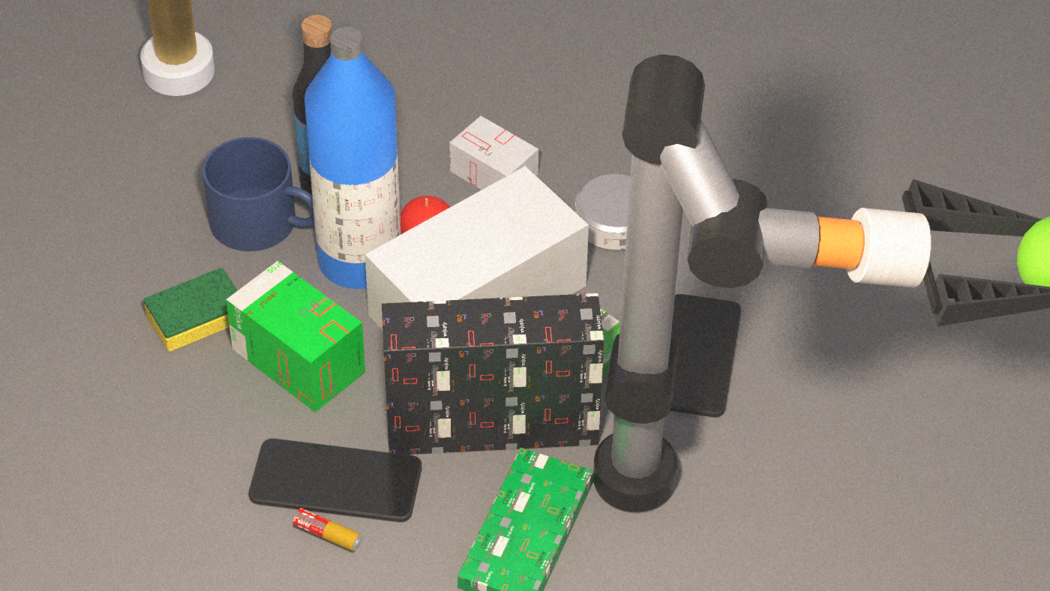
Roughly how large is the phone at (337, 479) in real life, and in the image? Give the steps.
True span ≈ 15.9 cm
Opposite edges: (254, 469), (416, 490)
Span in pixels = √((416 − 254)² + (490 − 469)²) = 163 px
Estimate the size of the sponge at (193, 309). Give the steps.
True span ≈ 8.5 cm
Opposite edges: (153, 326), (231, 295)
Span in pixels = √((231 − 153)² + (326 − 295)²) = 84 px
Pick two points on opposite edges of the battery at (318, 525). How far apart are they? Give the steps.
True span ≈ 6.9 cm
Opposite edges: (294, 515), (359, 543)
Span in pixels = √((359 − 294)² + (543 − 515)²) = 71 px
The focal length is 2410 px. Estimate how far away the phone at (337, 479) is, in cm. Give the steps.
Distance from the camera = focal length × true span / span in pixels = 2410 × 15.9 / 163 = 235.1 cm
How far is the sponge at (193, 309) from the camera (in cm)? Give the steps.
Distance from the camera = focal length × true span / span in pixels = 2410 × 8.5 / 84 = 243.9 cm
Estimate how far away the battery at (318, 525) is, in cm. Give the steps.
Distance from the camera = focal length × true span / span in pixels = 2410 × 6.9 / 71 = 234.2 cm
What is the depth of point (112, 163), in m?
2.609
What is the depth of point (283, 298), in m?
2.380
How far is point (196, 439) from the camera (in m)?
2.363
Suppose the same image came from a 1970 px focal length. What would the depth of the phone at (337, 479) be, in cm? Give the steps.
Distance from the camera = focal length × true span / span in pixels = 1970 × 15.9 / 163 = 192.2 cm
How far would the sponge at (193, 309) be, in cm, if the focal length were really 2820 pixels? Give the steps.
Distance from the camera = focal length × true span / span in pixels = 2820 × 8.5 / 84 = 285.4 cm
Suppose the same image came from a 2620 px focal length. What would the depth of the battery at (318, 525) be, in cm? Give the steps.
Distance from the camera = focal length × true span / span in pixels = 2620 × 6.9 / 71 = 254.6 cm
